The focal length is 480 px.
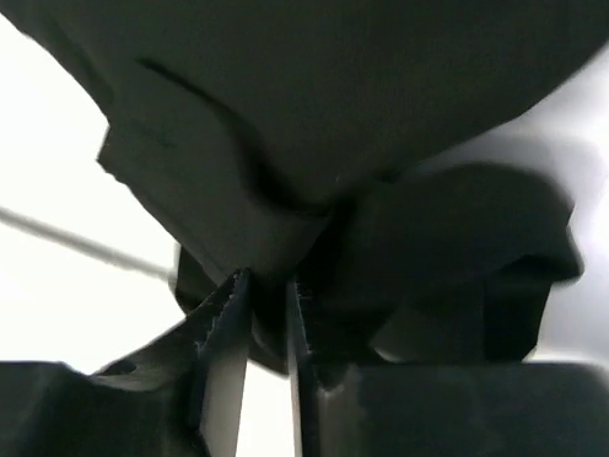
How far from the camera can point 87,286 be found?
0.333 metres

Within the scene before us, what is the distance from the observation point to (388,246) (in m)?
0.178

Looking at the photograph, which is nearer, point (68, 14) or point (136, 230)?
point (68, 14)

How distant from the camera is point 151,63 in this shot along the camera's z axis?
21.0 centimetres

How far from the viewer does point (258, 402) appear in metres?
0.308

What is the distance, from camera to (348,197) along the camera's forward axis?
18.4 cm

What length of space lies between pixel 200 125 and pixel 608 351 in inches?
7.57

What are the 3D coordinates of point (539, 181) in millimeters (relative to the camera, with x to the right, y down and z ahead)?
(81, -16, 167)

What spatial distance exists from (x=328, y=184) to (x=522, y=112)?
0.072 meters

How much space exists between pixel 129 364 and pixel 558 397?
64mm

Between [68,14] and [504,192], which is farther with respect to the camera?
[68,14]

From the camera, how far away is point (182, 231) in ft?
0.725

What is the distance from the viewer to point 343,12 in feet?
0.546

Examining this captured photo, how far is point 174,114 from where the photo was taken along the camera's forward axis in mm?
210

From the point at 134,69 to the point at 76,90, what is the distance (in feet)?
0.193

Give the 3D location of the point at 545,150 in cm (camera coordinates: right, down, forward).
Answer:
(8.5, -2.8, 17.2)

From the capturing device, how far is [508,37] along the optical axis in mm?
149

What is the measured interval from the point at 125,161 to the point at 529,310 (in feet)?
0.625

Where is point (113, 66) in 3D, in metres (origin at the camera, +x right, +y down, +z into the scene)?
(-0.089, -0.075, 0.219)

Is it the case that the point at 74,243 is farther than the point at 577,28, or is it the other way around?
the point at 74,243

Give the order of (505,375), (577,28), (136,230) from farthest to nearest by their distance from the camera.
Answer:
(136,230), (577,28), (505,375)

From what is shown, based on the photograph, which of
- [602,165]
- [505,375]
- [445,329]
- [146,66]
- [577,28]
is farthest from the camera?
[146,66]

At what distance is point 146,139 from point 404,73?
0.398 ft
